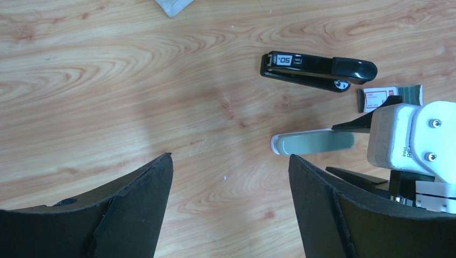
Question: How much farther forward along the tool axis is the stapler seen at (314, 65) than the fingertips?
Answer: 18.0 cm

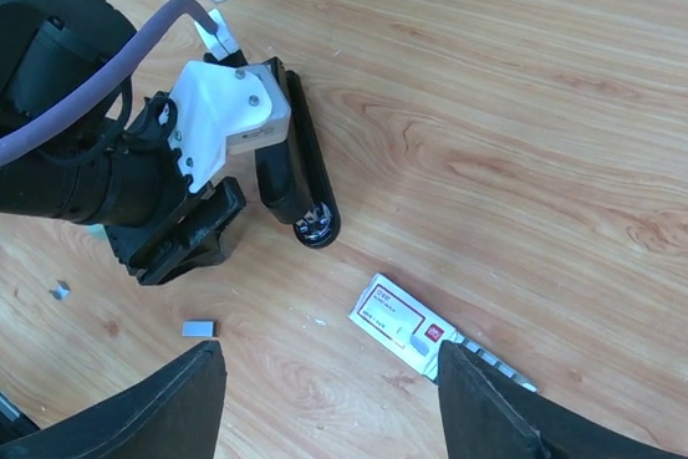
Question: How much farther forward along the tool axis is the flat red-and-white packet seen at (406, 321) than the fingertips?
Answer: 13.5 cm

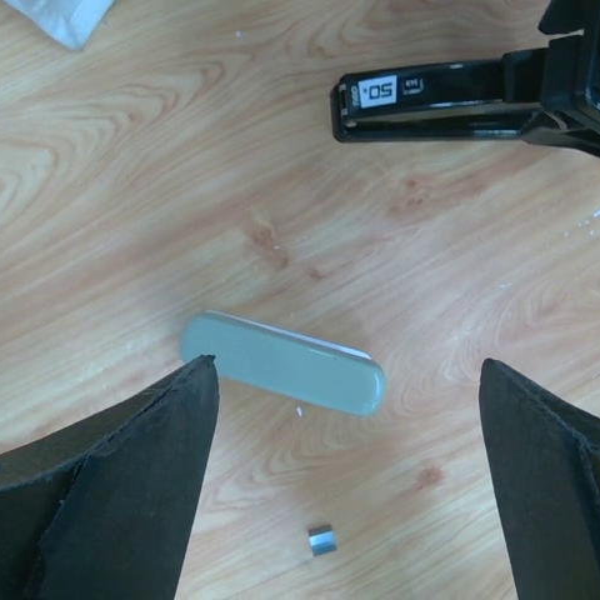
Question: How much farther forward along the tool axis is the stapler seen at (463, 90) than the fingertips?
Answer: 17.4 cm

